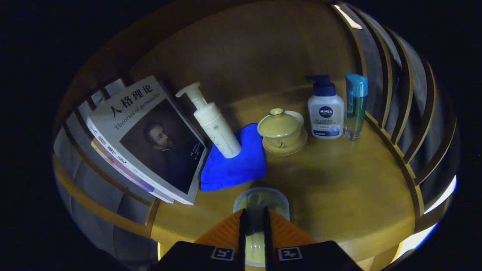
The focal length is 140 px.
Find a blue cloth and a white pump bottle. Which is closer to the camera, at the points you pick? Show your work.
Blue cloth: pixel (226, 172), depth ≈ 24.6 cm
White pump bottle: pixel (208, 114), depth ≈ 20.9 cm
Comparison: 20.9 < 24.6
Answer: white pump bottle
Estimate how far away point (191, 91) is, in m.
0.178
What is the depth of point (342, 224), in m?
0.140
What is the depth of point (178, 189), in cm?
21.8
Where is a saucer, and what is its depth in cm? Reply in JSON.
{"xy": [278, 151], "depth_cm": 25.0}
